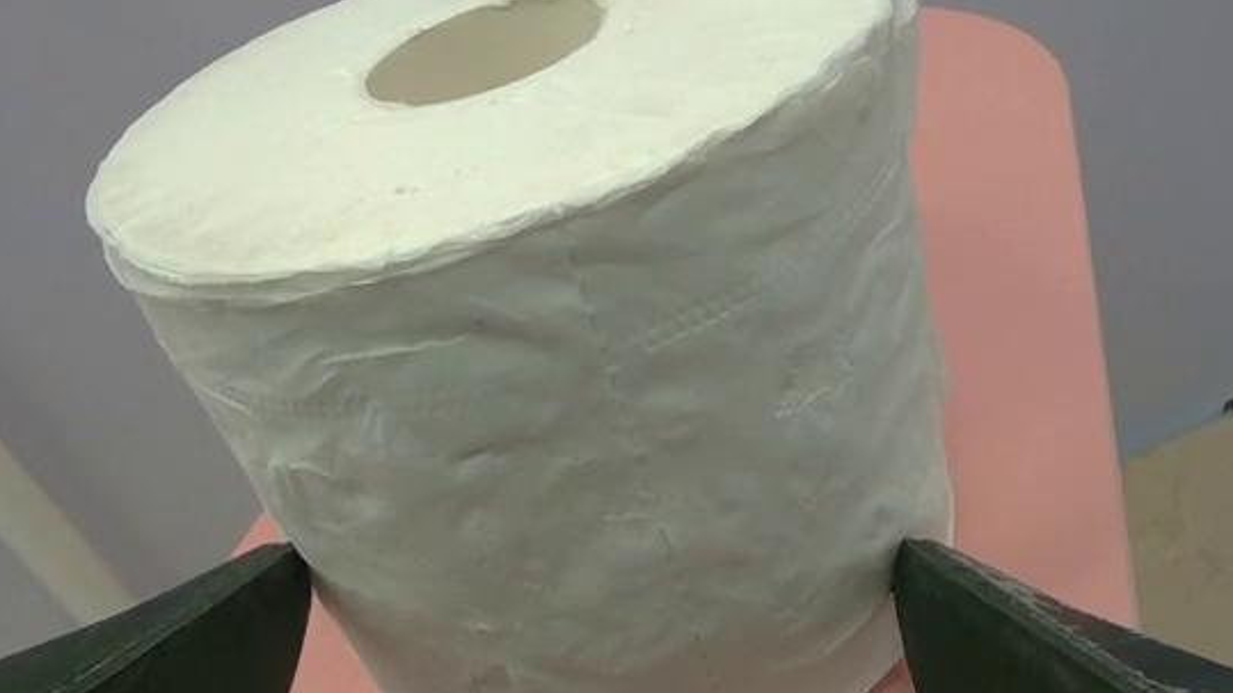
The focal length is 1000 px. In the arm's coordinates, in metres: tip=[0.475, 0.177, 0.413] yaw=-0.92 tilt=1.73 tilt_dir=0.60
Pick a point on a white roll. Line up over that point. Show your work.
White roll: pixel (506, 225)
Going straight down, the gripper lands at: (599, 550)
Offset right in the image ≈ 0.012 m (as if seen from straight overhead; perspective puts the point's pixel left of the landing spot)
Offset up in the image ≈ -0.029 m (as if seen from straight overhead; perspective puts the point's pixel above the landing spot)
Image right, in the arm's axes = (cos(yaw), sin(yaw)) = (cos(-0.92), sin(-0.92)) = (0.606, -0.796)
Image up, in the arm's axes = (-sin(yaw), cos(yaw)) = (0.796, 0.606)
Move = offset right · image right + offset up · image up = 0.012 · (0.606, -0.796) + (-0.029) · (0.796, 0.606) = (-0.016, -0.027) m
Target = tip + move = (0.475, 0.177) + (-0.016, -0.027) = (0.459, 0.150) m
Length of the move = √((-0.016)² + (-0.027)²) = 0.031 m
Lined up to begin with (within 0.02 m)? 0.031 ≥ 0.02, so no
